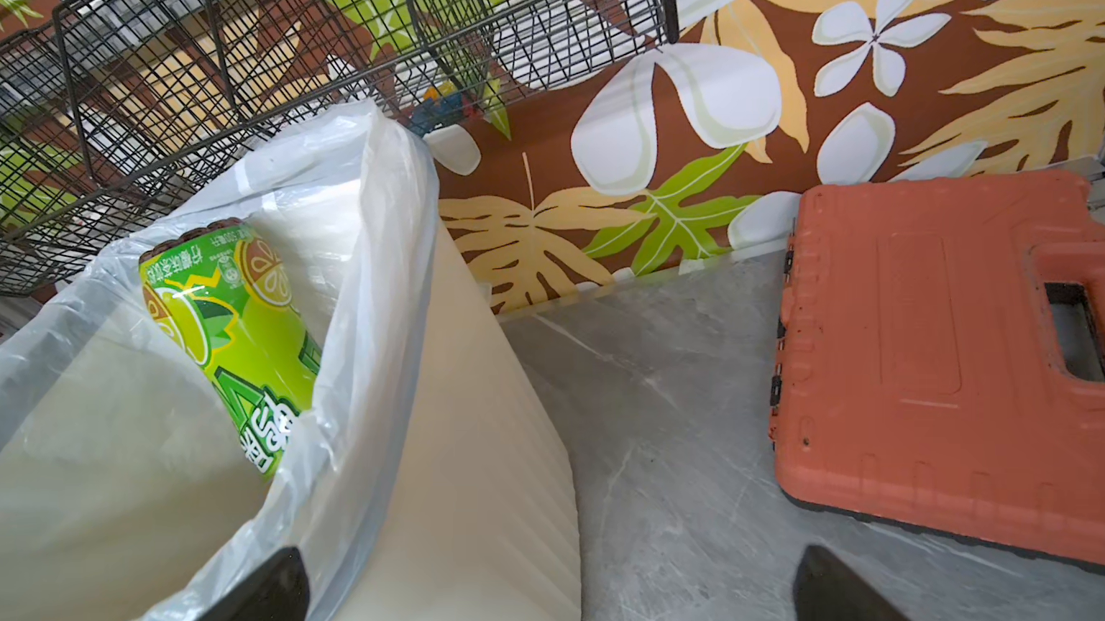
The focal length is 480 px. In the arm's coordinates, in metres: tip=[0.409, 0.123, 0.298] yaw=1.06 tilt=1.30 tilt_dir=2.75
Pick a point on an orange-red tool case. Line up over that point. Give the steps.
Orange-red tool case: pixel (937, 421)
Where the gripper would land: below the image
Offset right in the image ≈ 0.161 m
Offset up in the image ≈ 0.134 m
Image right, in the arm's axes = (cos(yaw), sin(yaw)) = (cos(1.06), sin(1.06)) = (0.489, 0.872)
Image up, in the arm's axes = (-sin(yaw), cos(yaw)) = (-0.872, 0.489)
Move = offset right · image right + offset up · image up = 0.161 · (0.489, 0.872) + 0.134 · (-0.872, 0.489) = (-0.038, 0.206) m
New position = tip + move = (0.409, 0.123) + (-0.038, 0.206) = (0.371, 0.329) m
Length of the move = √((-0.038)² + 0.206²) = 0.209 m
Lined up before moving (within 0.02 m)? 0.209 ≥ 0.02, so no
